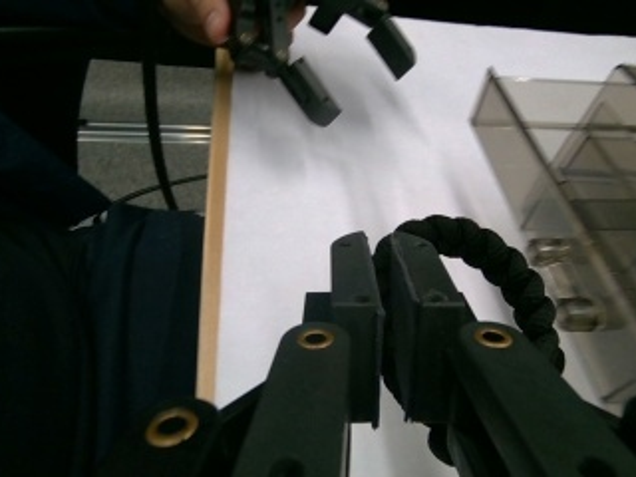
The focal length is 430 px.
In this photo, of pixel column 56, row 32 and pixel column 507, row 136, the one closer to the camera is pixel column 507, row 136.
By my estimate, pixel column 495, row 84 is twenty-one centimetres from the camera.
The distance from pixel column 507, row 136 to pixel column 495, row 84 is three centimetres.
The real-world distance between pixel column 231, row 356 and pixel column 424, row 458 is approximately nine centimetres.
